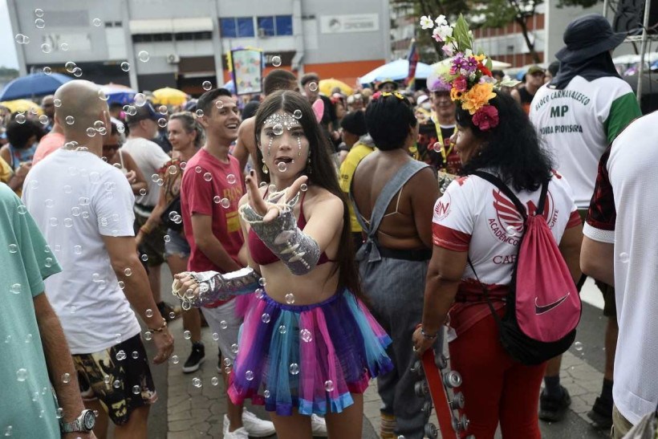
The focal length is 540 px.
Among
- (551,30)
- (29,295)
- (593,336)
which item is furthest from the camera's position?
(551,30)

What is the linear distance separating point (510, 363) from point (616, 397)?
27.4 inches

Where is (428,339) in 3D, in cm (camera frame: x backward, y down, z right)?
(-247, 54, 45)

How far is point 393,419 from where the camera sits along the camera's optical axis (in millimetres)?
3176

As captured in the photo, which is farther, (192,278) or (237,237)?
(237,237)

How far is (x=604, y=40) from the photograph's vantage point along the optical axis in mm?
3422

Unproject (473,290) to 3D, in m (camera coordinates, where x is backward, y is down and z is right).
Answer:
(-2.31, 0.30, 0.61)

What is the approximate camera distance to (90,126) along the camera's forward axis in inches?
99.5

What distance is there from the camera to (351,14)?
117 ft

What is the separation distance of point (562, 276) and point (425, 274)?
0.82 m

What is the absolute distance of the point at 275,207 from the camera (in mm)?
1745

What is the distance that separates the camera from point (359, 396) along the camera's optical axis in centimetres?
230

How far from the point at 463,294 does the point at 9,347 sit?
1706 millimetres

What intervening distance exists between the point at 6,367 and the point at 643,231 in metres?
1.81

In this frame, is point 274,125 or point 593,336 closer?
point 274,125

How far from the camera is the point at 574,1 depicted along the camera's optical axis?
904 inches

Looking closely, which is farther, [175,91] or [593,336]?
[175,91]

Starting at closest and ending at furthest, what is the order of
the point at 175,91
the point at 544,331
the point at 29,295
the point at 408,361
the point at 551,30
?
the point at 29,295, the point at 544,331, the point at 408,361, the point at 175,91, the point at 551,30

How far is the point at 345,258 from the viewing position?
2297mm

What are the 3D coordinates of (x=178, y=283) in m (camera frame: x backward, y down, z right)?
(-2.17, 0.26, -0.60)

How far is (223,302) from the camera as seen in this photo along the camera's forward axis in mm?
3074

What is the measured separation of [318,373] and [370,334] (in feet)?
0.95

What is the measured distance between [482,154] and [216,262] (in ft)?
5.42
